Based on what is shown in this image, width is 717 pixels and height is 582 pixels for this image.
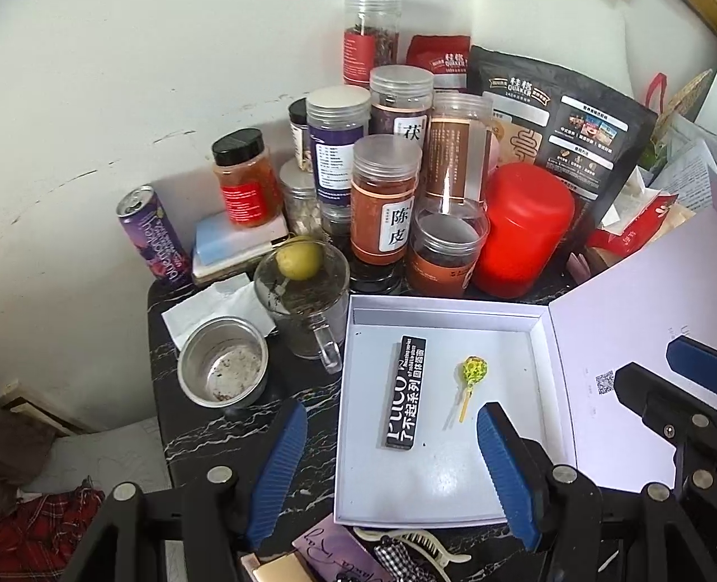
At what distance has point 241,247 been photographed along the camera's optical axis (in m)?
0.412

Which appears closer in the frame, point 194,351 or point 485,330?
point 194,351

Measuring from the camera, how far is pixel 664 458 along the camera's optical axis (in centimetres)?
16.5

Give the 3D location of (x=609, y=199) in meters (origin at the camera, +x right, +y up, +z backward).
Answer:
(0.316, 0.125, -0.342)

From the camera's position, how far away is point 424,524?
249 mm

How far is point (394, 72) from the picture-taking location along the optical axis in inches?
10.74

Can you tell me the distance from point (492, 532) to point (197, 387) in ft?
1.106

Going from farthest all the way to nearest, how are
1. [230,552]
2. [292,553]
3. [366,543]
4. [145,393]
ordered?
[145,393] → [366,543] → [292,553] → [230,552]

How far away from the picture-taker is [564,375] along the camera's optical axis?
0.294 m

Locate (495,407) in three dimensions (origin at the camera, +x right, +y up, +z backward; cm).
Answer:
(4.6, -3.9, -10.4)

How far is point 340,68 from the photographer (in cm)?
34.3

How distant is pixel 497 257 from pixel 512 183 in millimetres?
89

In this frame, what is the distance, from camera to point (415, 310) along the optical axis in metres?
0.366

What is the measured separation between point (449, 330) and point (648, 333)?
0.735ft

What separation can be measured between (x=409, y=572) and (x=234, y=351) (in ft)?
0.969

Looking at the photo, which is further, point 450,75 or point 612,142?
point 450,75

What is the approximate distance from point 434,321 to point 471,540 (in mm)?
243

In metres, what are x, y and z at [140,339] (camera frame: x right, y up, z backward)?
(-0.402, -0.079, -0.533)

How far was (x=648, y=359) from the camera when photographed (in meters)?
0.214

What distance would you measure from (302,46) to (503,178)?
265 mm

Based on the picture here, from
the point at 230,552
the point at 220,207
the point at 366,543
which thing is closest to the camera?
the point at 230,552

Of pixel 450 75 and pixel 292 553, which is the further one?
pixel 450 75

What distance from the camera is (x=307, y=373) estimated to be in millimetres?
366
